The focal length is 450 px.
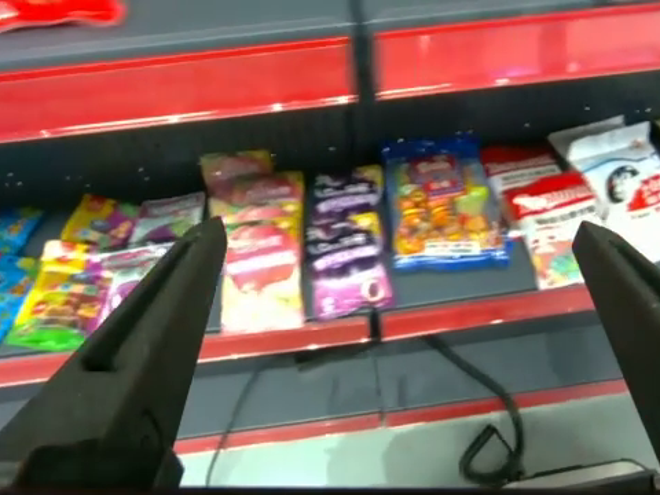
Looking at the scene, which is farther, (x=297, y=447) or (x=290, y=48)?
(x=297, y=447)

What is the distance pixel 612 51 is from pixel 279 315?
47.5 cm

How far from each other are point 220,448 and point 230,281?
47.7cm

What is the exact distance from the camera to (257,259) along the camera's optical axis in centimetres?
64.6

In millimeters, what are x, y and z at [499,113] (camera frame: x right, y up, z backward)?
(275, 216, -717)

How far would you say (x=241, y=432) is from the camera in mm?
925

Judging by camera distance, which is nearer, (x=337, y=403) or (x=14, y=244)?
(x=14, y=244)

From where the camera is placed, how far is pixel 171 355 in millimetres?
94

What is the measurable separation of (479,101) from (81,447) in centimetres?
73.0

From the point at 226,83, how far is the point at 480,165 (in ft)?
1.67

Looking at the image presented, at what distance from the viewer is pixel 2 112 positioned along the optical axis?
0.30m

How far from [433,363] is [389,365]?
9.6 centimetres

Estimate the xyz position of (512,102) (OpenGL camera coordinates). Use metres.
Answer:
(0.289, 0.230, -0.702)

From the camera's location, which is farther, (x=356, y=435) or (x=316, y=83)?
(x=356, y=435)

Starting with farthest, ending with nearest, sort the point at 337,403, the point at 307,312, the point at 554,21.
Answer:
the point at 337,403, the point at 307,312, the point at 554,21

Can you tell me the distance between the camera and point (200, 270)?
0.366 feet

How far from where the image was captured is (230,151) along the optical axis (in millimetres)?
744

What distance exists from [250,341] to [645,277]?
0.57 meters

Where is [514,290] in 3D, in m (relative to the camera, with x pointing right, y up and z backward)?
(0.256, -0.061, -0.609)

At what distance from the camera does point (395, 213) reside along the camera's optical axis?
661 millimetres

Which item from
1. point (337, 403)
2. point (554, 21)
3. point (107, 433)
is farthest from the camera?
point (337, 403)

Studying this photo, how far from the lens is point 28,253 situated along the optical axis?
2.405ft

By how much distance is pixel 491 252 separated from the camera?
61.6 centimetres
